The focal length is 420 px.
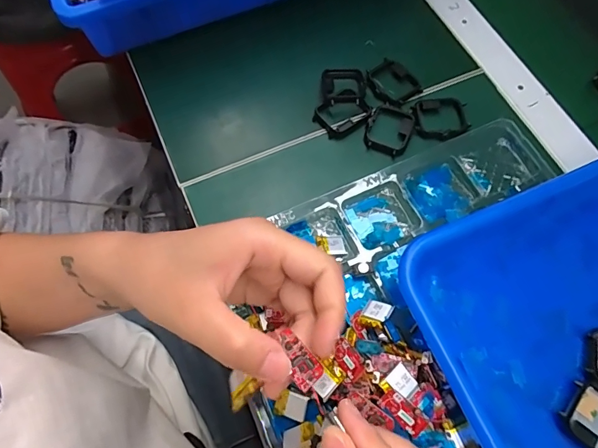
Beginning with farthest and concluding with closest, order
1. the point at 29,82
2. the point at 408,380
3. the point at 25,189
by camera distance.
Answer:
the point at 29,82, the point at 25,189, the point at 408,380

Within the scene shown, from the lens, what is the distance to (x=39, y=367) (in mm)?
233

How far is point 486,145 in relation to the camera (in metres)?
0.35

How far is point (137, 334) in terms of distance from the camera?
0.41m

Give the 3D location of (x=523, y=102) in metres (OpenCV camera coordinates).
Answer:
(0.200, -0.109, 0.375)

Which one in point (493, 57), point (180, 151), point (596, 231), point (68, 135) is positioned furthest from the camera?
point (68, 135)

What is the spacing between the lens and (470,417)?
25.4 centimetres

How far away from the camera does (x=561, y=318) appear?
27.4cm

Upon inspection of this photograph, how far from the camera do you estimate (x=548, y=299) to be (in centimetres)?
27.7

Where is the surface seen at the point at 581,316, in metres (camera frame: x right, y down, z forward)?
(0.185, 0.061, 0.275)

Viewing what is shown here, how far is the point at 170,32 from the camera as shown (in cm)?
39.8

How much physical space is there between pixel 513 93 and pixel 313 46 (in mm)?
204

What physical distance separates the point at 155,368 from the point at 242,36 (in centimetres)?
33.8

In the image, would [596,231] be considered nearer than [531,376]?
No

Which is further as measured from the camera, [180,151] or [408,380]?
[180,151]

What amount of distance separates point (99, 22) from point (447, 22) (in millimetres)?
322

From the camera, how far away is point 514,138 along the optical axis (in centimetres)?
34.9

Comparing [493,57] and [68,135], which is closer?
[493,57]

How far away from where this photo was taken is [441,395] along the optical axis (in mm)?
253

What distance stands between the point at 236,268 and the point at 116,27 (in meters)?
0.29

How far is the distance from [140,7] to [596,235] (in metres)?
0.39

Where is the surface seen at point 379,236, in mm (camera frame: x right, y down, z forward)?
(61, 10, 320)

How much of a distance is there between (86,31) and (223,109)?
145 millimetres
